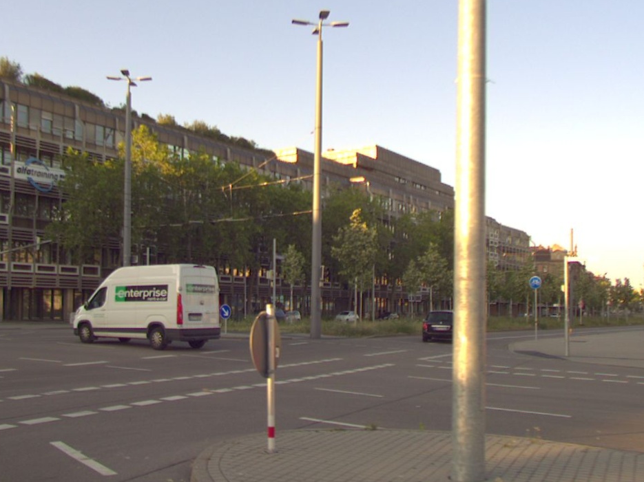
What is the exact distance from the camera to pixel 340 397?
1248 centimetres

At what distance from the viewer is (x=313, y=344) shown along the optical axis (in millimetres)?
29659

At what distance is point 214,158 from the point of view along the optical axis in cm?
6794

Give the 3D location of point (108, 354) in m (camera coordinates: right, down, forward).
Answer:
(-6.68, 3.44, 20.73)

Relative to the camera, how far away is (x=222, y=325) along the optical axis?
21500mm

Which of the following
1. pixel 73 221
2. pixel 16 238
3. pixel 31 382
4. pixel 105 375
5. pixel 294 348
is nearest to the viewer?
pixel 31 382

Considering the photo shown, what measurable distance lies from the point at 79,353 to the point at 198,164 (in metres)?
47.1

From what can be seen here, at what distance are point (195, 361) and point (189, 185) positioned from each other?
148 feet

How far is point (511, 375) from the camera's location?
18.8 m

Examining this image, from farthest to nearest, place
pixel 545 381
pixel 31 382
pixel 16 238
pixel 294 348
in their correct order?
pixel 16 238, pixel 294 348, pixel 545 381, pixel 31 382

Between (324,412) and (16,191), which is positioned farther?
(16,191)

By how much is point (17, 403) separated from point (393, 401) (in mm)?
6275

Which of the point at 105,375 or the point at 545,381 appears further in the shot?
the point at 545,381

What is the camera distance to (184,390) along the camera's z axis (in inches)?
495

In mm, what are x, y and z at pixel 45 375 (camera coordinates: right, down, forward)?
(-5984, 2834, 14183)

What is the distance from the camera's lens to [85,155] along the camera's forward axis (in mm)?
56737

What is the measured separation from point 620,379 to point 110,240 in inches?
2195

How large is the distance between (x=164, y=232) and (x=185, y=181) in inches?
198

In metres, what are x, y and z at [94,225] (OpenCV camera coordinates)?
(-19.17, -1.37, 56.30)

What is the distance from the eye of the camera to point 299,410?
1044 centimetres

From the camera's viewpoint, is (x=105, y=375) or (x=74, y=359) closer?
(x=105, y=375)

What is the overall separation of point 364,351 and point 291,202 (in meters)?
47.5

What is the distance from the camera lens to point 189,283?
20825mm
